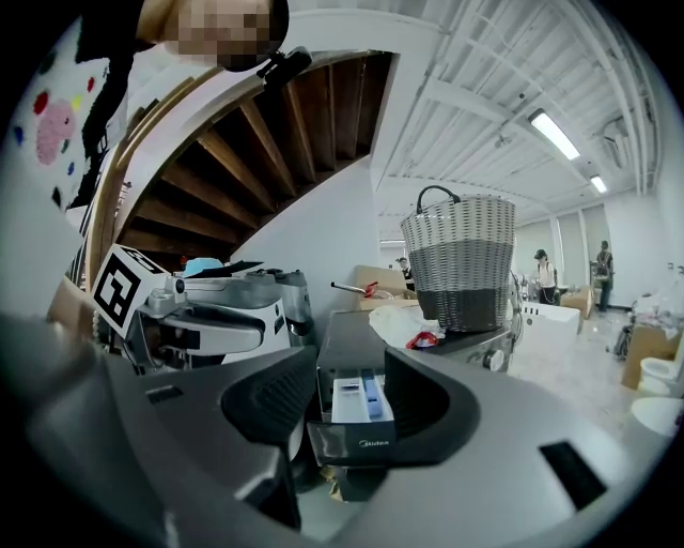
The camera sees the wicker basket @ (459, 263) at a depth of 0.4 metres.
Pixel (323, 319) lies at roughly 1.8 metres from the camera.
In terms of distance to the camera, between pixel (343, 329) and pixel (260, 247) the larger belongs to pixel (260, 247).
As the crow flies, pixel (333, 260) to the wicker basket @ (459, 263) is 1.5 metres.
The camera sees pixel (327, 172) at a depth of 1.7 metres.
